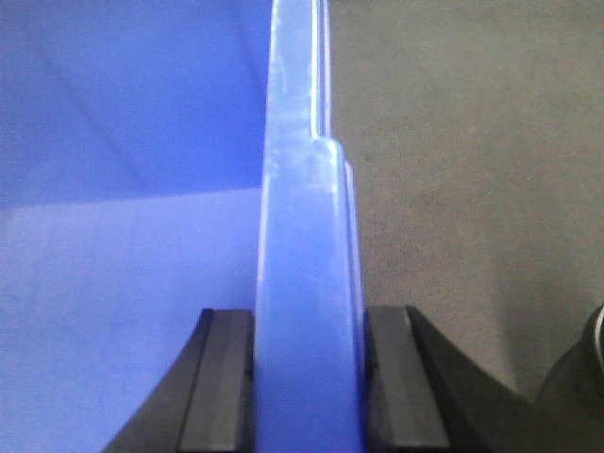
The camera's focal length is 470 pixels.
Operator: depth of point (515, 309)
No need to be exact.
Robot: 48 cm.
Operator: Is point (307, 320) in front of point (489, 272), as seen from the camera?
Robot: Yep.
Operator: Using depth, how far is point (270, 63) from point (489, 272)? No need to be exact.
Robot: 44 cm.
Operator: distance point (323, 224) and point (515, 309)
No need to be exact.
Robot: 44 cm.
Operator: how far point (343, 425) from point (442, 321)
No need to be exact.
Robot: 41 cm.
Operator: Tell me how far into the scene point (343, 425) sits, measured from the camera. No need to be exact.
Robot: 9 cm.
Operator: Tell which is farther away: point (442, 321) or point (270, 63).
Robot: Point (442, 321).
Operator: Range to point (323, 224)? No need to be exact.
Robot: 11 cm.
